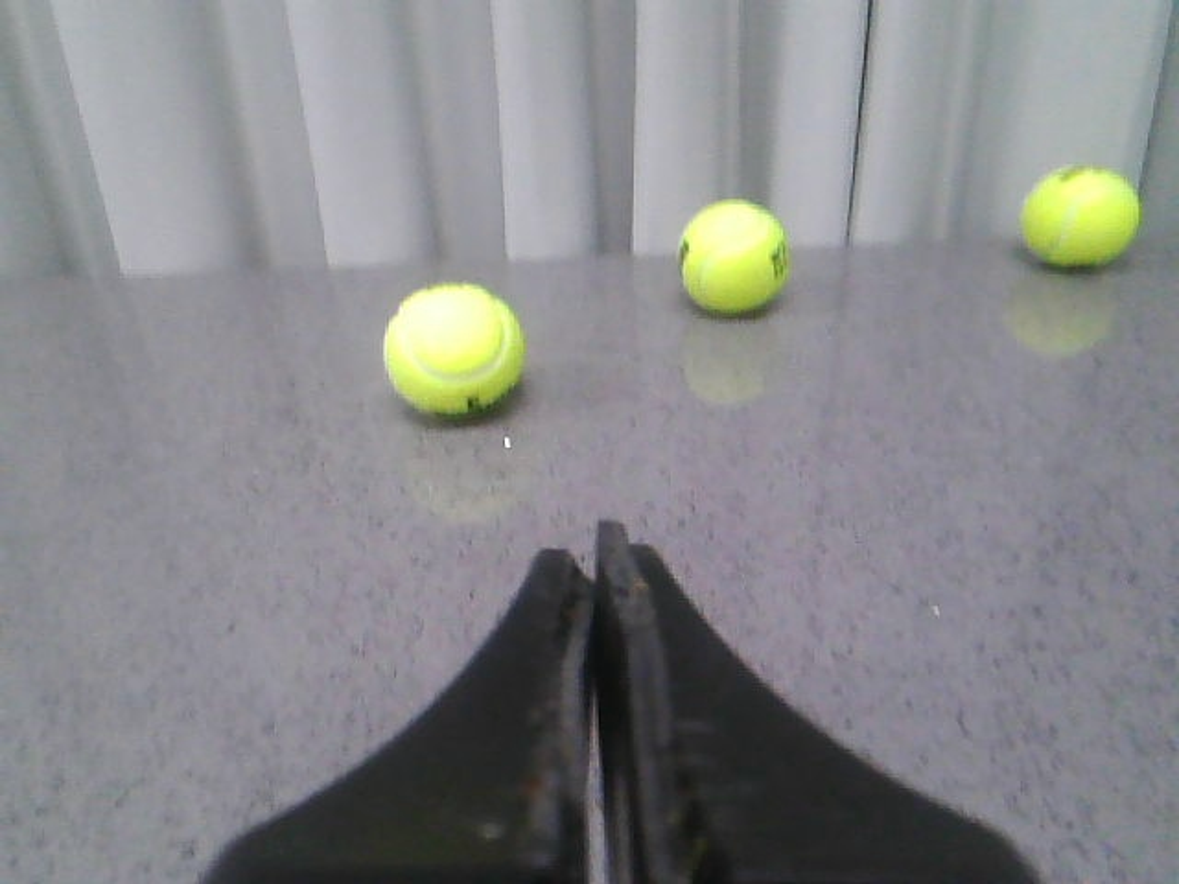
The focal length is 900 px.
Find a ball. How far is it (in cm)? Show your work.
Pixel: (734, 249)
Edge pixels: (735, 199), (735, 314)
Size in the image = 314 − 199 = 115 px
Real size ≈ 7.0 cm
Depth = focal length × real size / size in the image = 900 × 7.0 / 115 = 54.8 cm
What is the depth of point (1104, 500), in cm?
36.8
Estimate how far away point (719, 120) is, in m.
0.653
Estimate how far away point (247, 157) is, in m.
0.688
